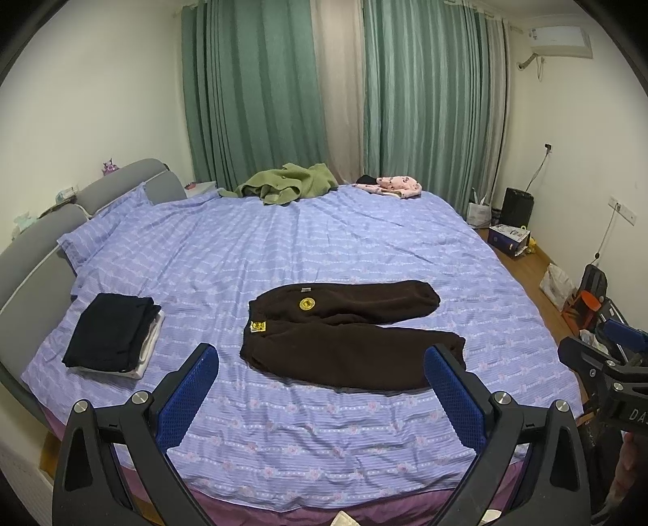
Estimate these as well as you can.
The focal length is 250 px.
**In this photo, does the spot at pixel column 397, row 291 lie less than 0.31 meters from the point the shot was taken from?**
No.

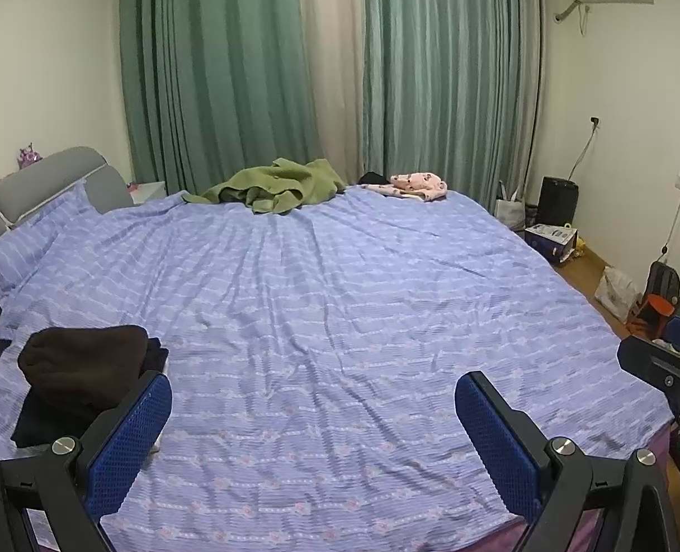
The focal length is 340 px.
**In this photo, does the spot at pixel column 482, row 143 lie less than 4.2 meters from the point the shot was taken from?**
Yes.

